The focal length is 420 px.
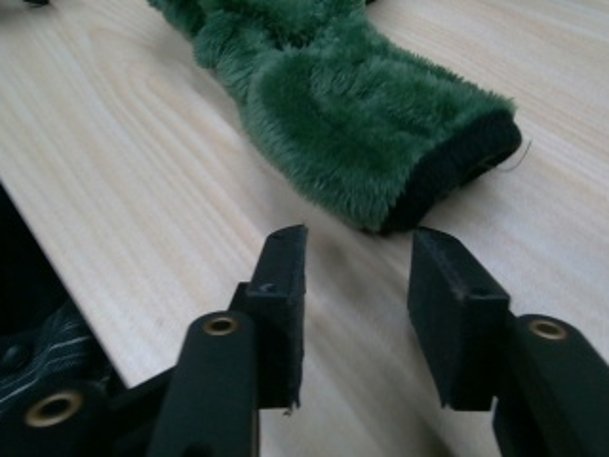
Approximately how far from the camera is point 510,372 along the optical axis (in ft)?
0.212

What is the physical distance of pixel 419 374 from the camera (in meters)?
0.104

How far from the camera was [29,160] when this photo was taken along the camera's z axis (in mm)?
167

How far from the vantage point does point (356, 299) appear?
11.6 centimetres

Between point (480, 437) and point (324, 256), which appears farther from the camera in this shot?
point (324, 256)

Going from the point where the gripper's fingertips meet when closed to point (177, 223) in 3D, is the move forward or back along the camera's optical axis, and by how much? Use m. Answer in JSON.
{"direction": "forward", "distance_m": 0.027}

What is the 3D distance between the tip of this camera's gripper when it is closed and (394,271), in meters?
0.016

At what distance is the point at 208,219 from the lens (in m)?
0.138

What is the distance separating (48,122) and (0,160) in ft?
0.078

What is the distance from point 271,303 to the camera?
0.069 m

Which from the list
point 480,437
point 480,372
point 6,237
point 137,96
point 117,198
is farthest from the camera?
point 6,237

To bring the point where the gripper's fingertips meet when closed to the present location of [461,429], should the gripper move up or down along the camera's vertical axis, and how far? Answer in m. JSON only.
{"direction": "down", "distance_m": 0.041}

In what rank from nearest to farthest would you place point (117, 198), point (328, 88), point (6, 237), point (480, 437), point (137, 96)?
point (480, 437)
point (328, 88)
point (117, 198)
point (137, 96)
point (6, 237)

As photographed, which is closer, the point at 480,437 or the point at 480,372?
the point at 480,372

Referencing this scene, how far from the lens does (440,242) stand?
0.274 feet

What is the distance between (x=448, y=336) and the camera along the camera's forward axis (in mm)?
71

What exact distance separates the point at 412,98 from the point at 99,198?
0.372ft

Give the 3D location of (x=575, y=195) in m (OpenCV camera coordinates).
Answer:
(0.080, -0.010, 0.119)

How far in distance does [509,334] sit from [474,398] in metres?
0.014

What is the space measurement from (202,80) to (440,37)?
9.6 cm

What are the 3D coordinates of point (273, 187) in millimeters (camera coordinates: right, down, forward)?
(-10, -14, 139)

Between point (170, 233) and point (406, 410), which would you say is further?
point (170, 233)

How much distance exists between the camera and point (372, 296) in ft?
0.379

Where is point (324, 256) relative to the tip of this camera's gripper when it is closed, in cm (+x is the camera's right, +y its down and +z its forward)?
(-0.6, 0.2, 1.2)

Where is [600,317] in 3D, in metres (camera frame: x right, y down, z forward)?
(0.075, 0.023, 0.102)

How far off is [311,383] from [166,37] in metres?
0.164

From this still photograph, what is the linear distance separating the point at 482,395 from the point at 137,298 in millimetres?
102
